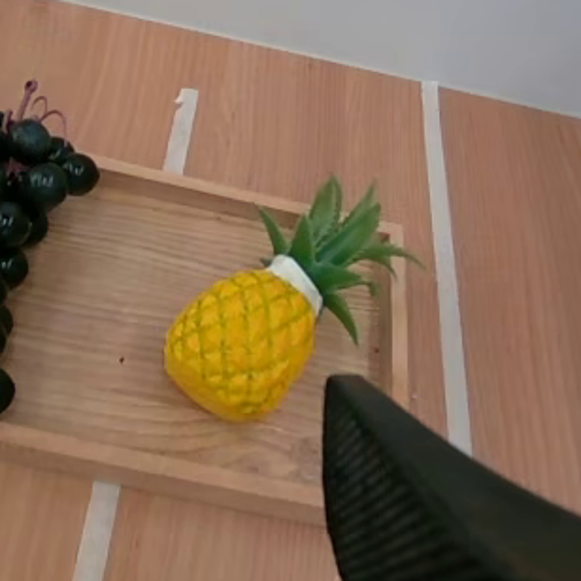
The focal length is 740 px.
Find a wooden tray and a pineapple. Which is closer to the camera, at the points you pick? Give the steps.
Wooden tray: at (129, 249), depth ≈ 38.5 cm
Pineapple: at (242, 342), depth ≈ 30.0 cm
Compare the depths: 30.0 < 38.5
Closer: pineapple
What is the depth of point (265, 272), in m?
0.330
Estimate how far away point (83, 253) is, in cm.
38.0
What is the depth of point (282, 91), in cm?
49.0
